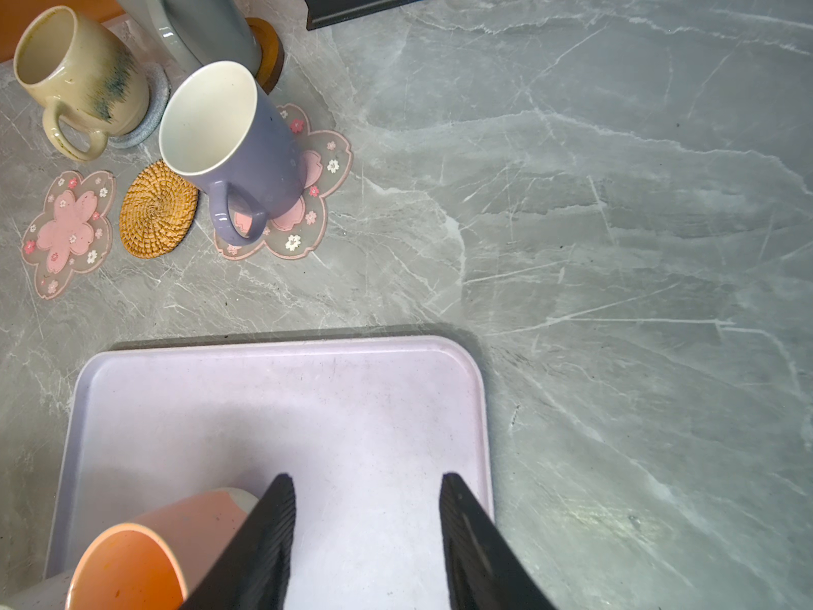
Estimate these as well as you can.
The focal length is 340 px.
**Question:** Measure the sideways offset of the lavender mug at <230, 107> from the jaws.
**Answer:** 4.5 inches left

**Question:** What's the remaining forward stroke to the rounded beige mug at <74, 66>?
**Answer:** 12.2 inches

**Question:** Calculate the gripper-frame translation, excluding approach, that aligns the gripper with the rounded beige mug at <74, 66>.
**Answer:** 10.9 inches left, 4.9 inches up

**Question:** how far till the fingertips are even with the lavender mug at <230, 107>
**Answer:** 10.0 inches

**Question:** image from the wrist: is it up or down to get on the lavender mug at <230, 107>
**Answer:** up

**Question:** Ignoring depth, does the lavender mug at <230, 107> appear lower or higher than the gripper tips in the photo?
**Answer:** higher

